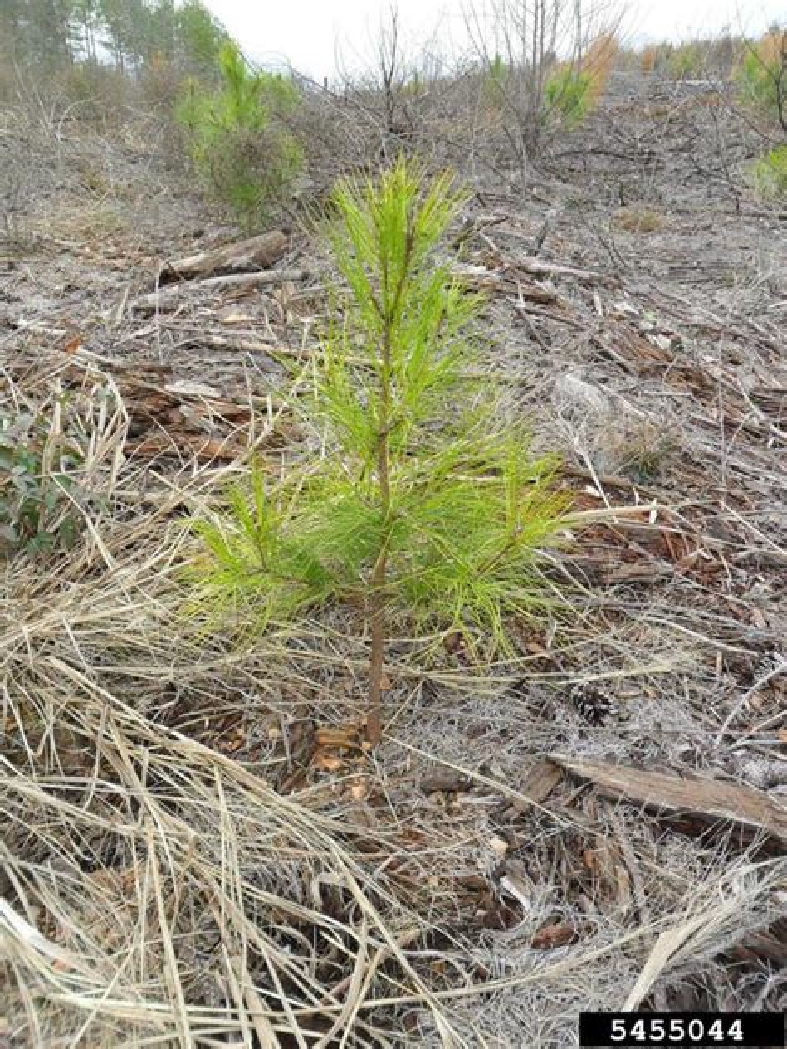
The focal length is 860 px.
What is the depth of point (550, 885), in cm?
177.0
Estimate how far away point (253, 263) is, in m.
3.912
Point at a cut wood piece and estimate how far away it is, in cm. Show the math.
Location: (215, 286)
Edge pixels: (128, 304), (306, 269)
Apparent size = √((306 - 128)² + (304 - 269)²) = 181 px
Actual size ≈ 75.0 cm
Distance = focal length · actual size / apparent size = 860 · 75.0 / 181 = 356.4 cm
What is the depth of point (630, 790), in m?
1.864
